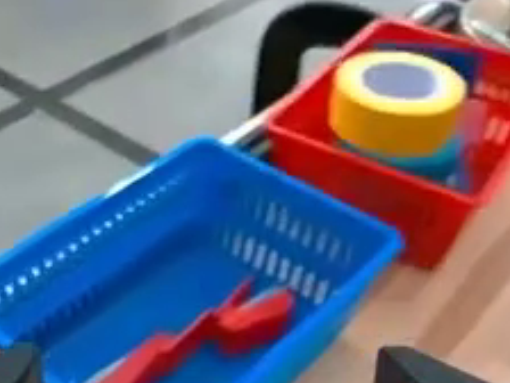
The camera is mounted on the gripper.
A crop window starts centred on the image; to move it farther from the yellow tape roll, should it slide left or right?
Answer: left
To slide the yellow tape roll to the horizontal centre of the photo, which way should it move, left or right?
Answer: left
